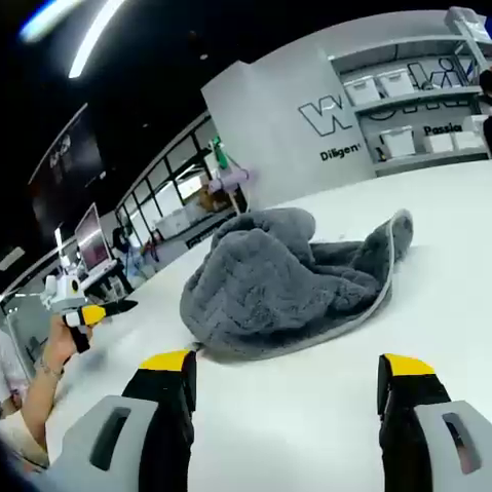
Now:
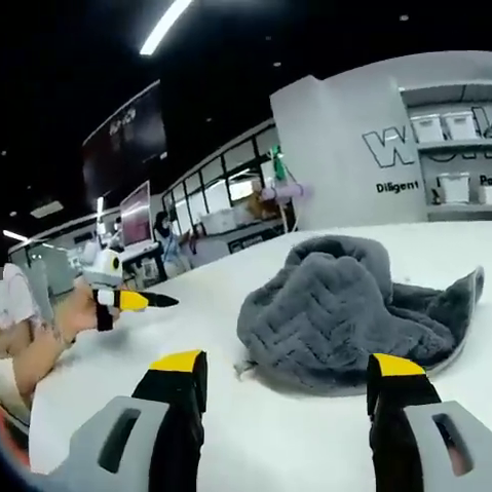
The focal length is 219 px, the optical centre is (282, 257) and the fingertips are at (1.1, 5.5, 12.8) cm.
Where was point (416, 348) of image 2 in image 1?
[335, 300]
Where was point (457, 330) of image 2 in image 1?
[381, 275]
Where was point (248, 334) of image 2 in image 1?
[187, 318]
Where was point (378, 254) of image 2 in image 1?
[290, 220]
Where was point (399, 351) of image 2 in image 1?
[315, 307]
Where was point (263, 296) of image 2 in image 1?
[195, 282]
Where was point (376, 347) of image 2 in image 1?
[290, 305]
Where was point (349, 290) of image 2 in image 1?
[256, 258]
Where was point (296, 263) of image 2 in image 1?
[216, 246]
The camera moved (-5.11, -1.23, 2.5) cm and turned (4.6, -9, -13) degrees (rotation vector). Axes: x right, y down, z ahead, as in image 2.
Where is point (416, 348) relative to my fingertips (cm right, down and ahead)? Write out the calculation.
In image 1: (335, 300)
Lens distortion: too large to triangulate
Depth ~ 15.0 cm
Right of the camera ~ 11.4 cm
Down from the camera ~ 7.8 cm
Offset = (right, down, depth) - fingertips = (11.4, 7.8, 15.0) - (1.1, 5.5, 12.8) = (10.3, 2.3, 2.2) cm
If I closed now, would that point be between the fingertips? no
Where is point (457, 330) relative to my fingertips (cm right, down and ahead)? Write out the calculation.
In image 1: (381, 275)
Lens distortion: too large to triangulate
Depth ~ 14.9 cm
Right of the camera ~ 16.5 cm
Down from the camera ~ 6.9 cm
Offset = (right, down, depth) - fingertips = (16.5, 6.9, 14.9) - (1.1, 5.5, 12.8) = (15.4, 1.4, 2.1) cm
If I closed now, would that point be between the fingertips? no
